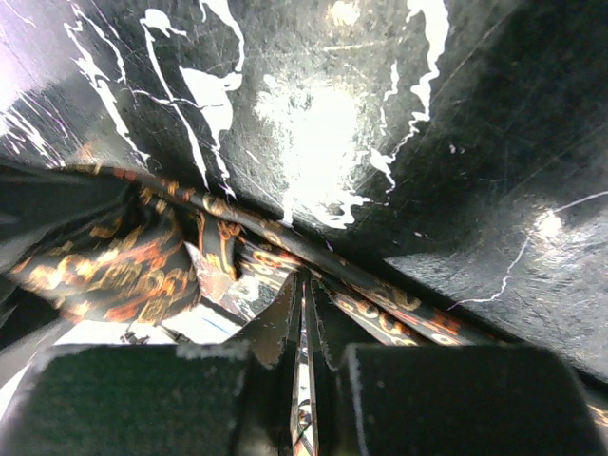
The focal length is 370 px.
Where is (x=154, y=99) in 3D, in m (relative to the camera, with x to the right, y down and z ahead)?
(-0.044, -0.038, 0.105)

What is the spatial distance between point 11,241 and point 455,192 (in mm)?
131

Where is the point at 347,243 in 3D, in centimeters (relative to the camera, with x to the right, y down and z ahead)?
(1.2, 0.4, 11.6)

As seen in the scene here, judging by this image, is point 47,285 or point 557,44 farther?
point 47,285

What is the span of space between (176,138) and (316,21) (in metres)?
0.072

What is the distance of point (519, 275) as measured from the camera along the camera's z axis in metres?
0.085

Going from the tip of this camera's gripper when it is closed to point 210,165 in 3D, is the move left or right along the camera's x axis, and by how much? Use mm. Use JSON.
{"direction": "left", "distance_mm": 30}

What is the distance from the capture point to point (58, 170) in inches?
5.48

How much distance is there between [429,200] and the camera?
81 millimetres

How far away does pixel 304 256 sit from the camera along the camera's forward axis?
0.128 metres

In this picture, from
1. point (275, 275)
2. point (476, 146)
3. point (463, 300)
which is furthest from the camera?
point (275, 275)

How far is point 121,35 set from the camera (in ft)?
0.293

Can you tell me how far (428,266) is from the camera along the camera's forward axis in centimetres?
10.2

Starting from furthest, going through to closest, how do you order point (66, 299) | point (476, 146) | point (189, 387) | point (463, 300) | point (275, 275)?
point (275, 275), point (66, 299), point (463, 300), point (476, 146), point (189, 387)

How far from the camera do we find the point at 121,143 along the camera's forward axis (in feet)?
0.476

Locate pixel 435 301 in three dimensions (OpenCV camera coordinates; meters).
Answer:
(0.040, 0.022, 0.116)

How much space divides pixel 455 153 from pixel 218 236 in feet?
0.320

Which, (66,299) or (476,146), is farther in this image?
(66,299)

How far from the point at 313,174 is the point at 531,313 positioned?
0.067 meters

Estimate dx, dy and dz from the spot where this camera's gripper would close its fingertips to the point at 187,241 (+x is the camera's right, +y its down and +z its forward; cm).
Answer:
(-5.0, -1.5, 1.2)

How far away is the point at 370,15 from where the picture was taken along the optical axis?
0.055m

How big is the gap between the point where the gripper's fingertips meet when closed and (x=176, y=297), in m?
0.054

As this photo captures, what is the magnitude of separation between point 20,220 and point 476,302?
0.147 m

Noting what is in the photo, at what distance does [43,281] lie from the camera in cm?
12.4

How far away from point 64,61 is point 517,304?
0.490ft

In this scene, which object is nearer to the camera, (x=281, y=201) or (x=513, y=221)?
(x=513, y=221)

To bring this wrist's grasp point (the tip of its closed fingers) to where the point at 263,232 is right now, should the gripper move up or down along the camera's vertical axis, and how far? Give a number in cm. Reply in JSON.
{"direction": "up", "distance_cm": 1.9}
